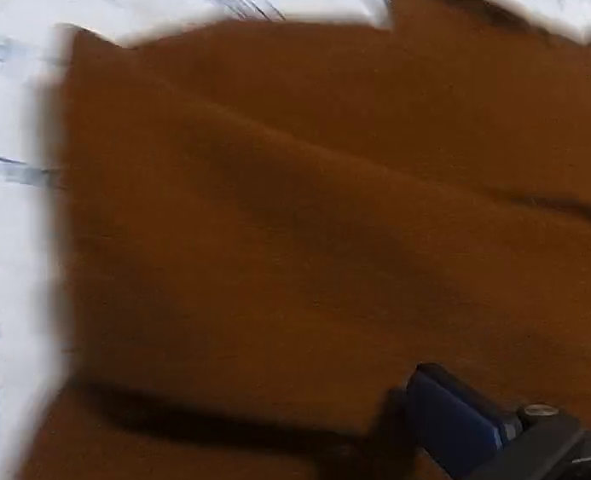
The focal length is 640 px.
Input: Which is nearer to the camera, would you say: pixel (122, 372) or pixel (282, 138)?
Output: pixel (122, 372)
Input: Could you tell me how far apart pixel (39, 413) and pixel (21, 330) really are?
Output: approx. 2.7 cm
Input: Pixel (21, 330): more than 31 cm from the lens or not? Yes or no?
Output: no
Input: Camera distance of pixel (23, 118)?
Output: approx. 21.7 cm
